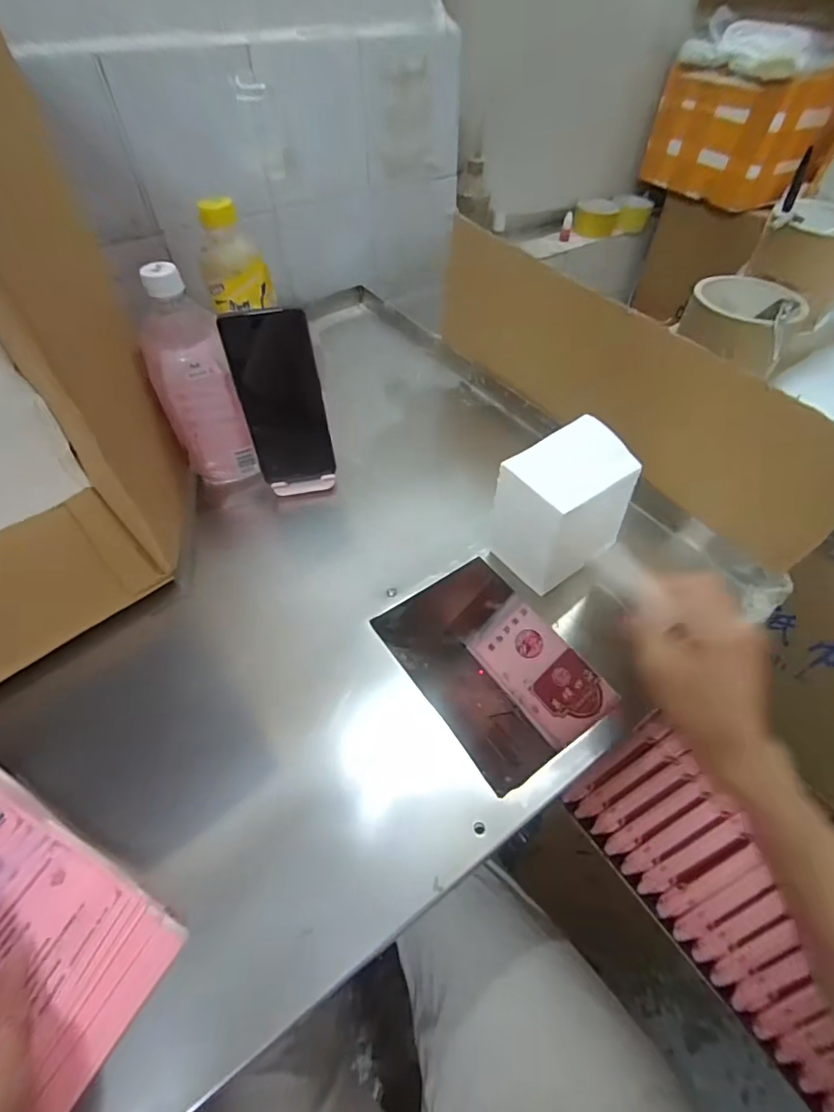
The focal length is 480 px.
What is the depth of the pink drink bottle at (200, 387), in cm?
47.0
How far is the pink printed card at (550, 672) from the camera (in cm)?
53.2
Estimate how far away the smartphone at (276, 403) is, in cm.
46.2
